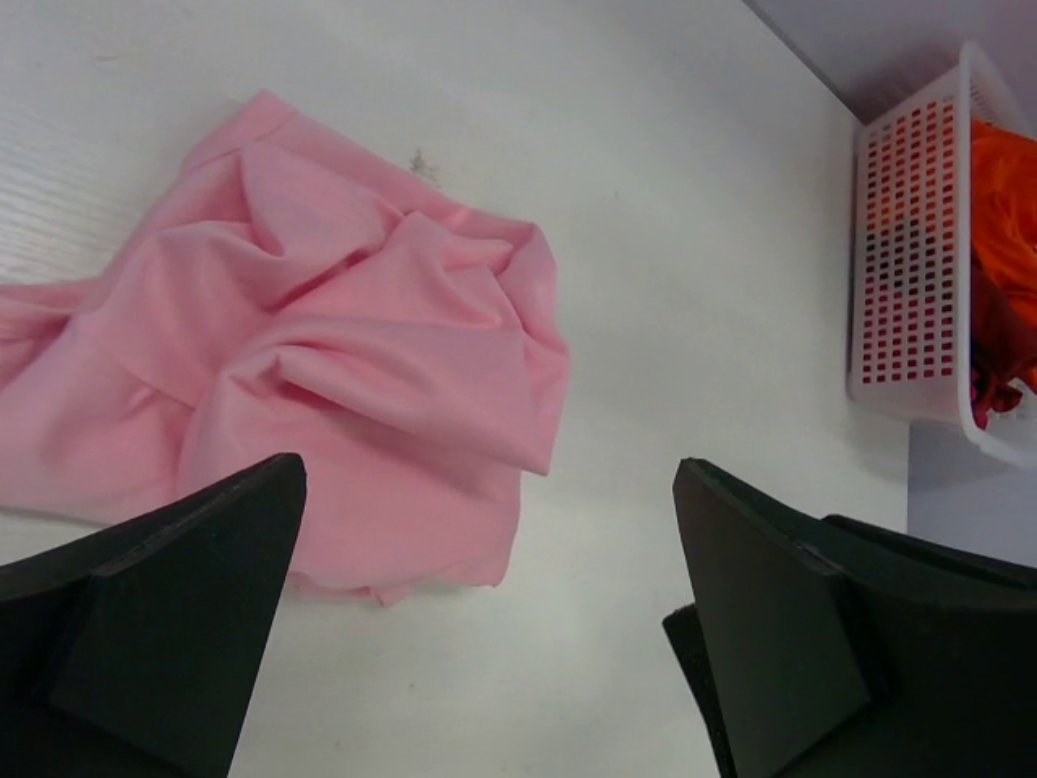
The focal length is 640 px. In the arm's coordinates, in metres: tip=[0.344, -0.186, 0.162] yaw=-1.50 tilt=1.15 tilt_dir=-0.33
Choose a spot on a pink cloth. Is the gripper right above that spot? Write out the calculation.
Pink cloth: at (303, 300)
Where the gripper would land: (332, 469)
Error right in the image ≈ -0.005 m
Error up in the image ≈ 0.061 m
Image right, in the arm's axes = (cos(yaw), sin(yaw)) = (cos(-1.50), sin(-1.50)) = (0.071, -0.997)
Image up, in the arm's axes = (-sin(yaw), cos(yaw)) = (0.997, 0.071)
Move = error right * image right + error up * image up = -0.005 * (0.071, -0.997) + 0.061 * (0.997, 0.071) = (0.060, 0.009) m
Target = tip + move = (0.344, -0.186) + (0.060, 0.009) = (0.404, -0.177) m
Distance to move = sqrt(0.060^2 + 0.009^2) = 0.061 m
Lined up (within 0.02 m)? 0.061 >= 0.02, so no
